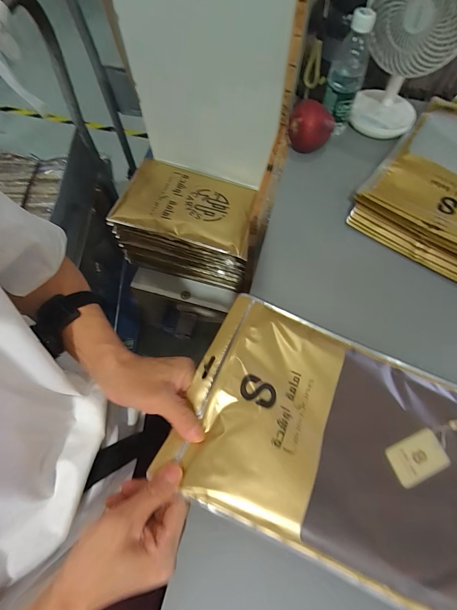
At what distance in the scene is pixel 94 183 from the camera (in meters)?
0.889

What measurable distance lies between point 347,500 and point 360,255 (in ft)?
1.167

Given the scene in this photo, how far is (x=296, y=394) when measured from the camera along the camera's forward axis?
0.325 meters

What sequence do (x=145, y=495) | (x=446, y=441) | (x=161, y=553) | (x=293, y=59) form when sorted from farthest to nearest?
(x=293, y=59) > (x=446, y=441) > (x=145, y=495) > (x=161, y=553)

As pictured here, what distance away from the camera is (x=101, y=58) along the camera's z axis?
0.863 metres

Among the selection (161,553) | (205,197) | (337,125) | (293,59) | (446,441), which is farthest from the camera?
(205,197)

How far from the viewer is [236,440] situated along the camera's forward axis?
0.295 meters

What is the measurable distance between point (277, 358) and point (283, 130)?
49.5 centimetres

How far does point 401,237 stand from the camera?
0.444 meters

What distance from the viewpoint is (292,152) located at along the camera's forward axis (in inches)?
21.99

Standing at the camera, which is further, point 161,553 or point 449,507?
point 449,507

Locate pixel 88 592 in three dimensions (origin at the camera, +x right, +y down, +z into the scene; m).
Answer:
(-0.108, 0.224, 0.228)

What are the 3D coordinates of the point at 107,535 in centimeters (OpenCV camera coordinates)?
(-9.7, 18.6, 23.6)

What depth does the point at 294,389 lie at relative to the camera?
32.8 cm

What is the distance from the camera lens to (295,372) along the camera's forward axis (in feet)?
1.108

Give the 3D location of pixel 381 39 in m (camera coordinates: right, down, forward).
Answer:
(0.256, -0.440, 0.471)

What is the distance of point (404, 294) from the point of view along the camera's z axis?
440 mm

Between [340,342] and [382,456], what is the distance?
138 mm

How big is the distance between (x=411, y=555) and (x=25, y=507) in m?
0.376

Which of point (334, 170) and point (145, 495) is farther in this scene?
point (334, 170)

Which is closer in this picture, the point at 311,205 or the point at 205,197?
the point at 311,205

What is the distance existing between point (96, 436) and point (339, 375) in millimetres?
296

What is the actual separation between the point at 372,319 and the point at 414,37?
0.458 m
